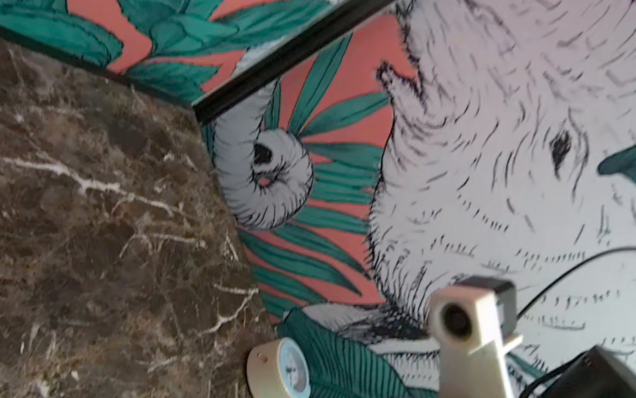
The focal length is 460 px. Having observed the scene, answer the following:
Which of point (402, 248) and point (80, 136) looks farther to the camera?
point (402, 248)

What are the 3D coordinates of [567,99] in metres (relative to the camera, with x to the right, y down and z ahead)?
(0.340, -0.123, 0.660)

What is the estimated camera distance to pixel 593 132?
0.65 meters

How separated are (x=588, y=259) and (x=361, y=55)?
0.44 m

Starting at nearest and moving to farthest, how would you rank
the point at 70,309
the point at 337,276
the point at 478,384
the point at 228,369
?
the point at 478,384 → the point at 70,309 → the point at 228,369 → the point at 337,276

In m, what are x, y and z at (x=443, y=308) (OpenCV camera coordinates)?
(0.073, 0.061, 0.268)

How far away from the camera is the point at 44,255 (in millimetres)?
412

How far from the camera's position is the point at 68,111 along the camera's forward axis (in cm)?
51.9

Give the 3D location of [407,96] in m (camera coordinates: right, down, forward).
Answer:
(0.136, -0.144, 0.741)

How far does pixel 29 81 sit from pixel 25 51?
37 mm

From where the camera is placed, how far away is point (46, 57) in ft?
1.73

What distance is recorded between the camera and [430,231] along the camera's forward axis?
28.13 inches

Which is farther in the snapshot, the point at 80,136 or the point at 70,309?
the point at 80,136

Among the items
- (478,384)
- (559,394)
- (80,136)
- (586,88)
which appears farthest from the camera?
(586,88)

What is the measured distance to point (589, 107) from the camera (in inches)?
25.57

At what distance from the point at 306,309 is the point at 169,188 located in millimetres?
300

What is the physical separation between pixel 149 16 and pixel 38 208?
293mm

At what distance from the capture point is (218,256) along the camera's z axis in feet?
2.18

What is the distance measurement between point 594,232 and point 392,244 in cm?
27.7

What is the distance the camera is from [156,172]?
617 millimetres

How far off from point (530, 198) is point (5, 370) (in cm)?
64.1

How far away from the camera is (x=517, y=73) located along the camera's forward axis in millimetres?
687
